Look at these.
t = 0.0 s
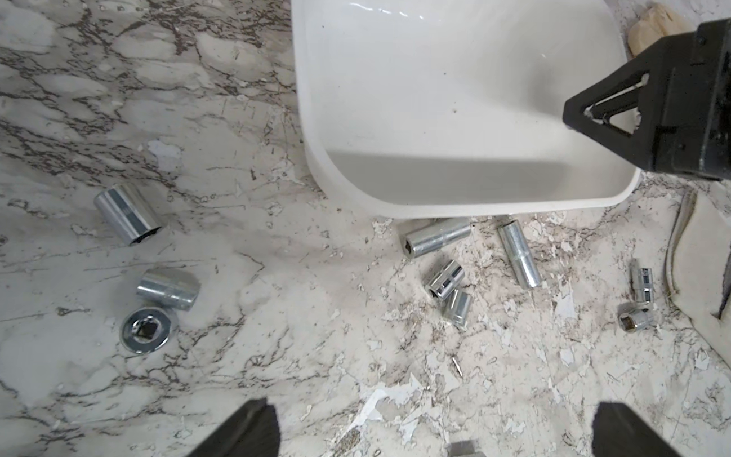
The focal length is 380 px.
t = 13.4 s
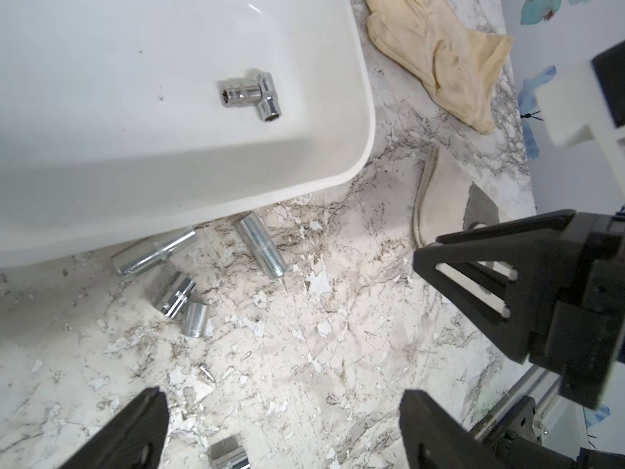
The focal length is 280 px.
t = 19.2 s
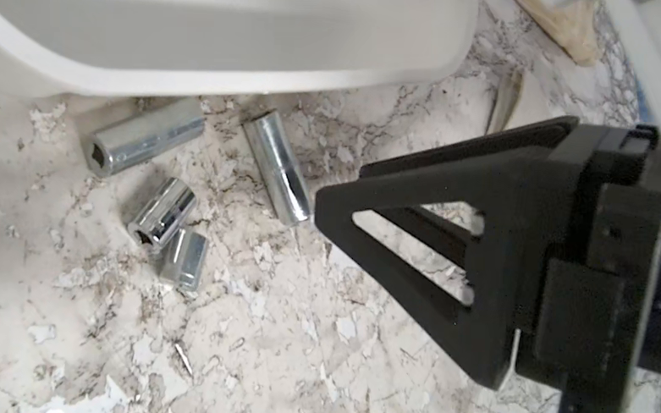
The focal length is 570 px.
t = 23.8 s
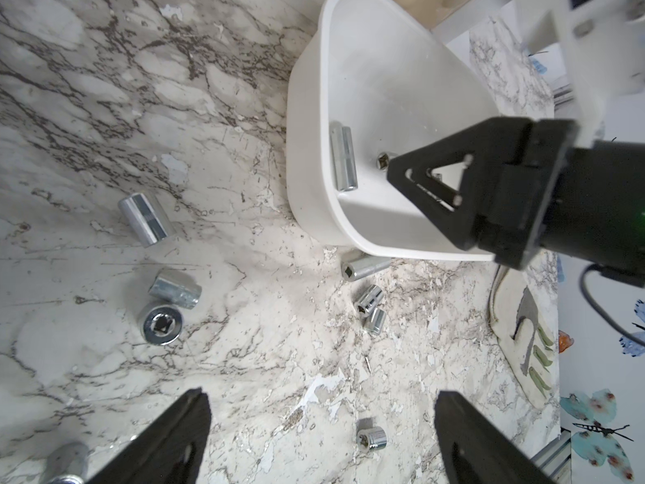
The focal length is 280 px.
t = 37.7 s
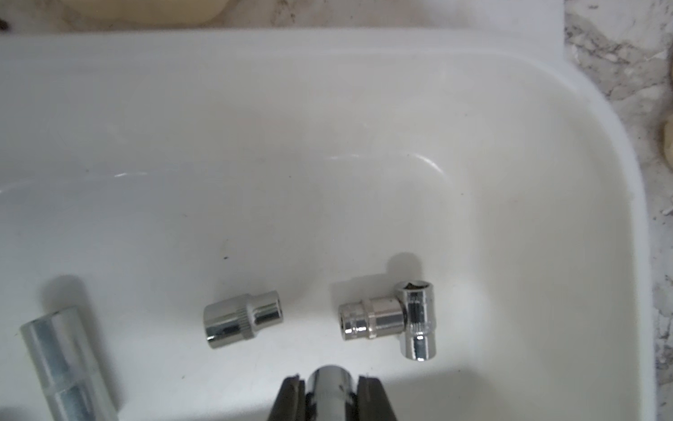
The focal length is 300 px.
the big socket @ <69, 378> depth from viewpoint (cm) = 10.6
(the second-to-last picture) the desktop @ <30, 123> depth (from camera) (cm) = 13.0
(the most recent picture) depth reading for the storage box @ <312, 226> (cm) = 13.2
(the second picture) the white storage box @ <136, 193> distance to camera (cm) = 16.5
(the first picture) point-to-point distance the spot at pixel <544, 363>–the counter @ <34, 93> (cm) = 34.4
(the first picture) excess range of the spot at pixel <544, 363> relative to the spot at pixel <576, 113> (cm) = 5.7
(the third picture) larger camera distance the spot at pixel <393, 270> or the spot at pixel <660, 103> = spot at pixel <393, 270>
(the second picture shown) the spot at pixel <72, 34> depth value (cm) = 15.1
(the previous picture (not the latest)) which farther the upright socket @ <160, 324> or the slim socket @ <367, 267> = slim socket
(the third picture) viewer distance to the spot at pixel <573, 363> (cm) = 17.0
